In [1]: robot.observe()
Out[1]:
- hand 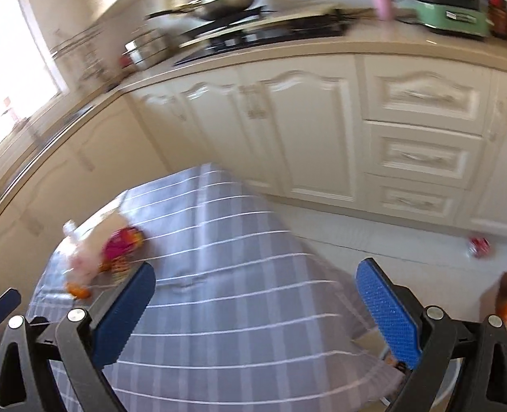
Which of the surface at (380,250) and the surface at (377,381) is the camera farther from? the surface at (380,250)
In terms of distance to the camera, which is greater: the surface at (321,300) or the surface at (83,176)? the surface at (83,176)
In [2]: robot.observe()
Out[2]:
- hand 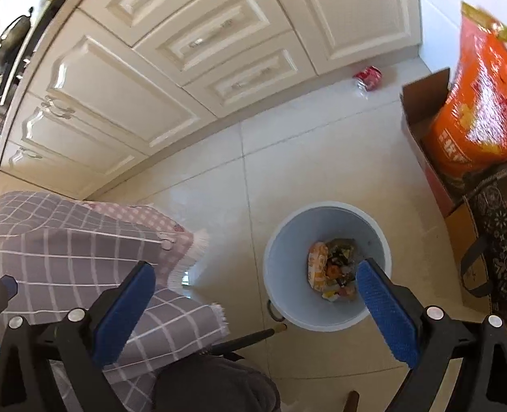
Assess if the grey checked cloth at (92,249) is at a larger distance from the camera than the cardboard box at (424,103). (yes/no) no
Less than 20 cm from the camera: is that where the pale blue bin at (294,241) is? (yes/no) no
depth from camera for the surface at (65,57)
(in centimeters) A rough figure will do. ~49 cm
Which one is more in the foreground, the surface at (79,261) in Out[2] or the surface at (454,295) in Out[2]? the surface at (79,261) in Out[2]
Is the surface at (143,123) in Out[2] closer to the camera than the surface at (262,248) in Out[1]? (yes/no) no
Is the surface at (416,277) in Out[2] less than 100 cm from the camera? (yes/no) yes
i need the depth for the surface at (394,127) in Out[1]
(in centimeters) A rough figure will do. ~66 cm
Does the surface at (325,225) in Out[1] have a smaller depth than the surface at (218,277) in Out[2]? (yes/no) no
